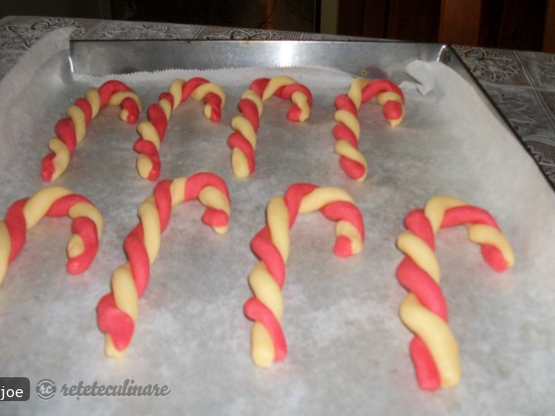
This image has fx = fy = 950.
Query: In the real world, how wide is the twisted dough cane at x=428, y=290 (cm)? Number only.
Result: 5.3
